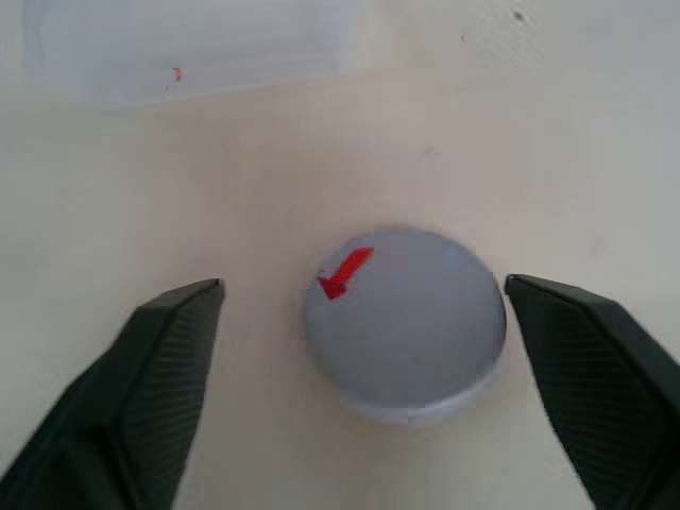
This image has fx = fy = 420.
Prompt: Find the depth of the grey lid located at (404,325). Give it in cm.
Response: 9.6 cm

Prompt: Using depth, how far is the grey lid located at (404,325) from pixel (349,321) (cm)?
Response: 1.3 cm

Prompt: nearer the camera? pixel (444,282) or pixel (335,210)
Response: Pixel (444,282)

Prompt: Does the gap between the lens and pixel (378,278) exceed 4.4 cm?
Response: Yes

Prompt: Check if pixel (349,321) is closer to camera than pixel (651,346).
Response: No

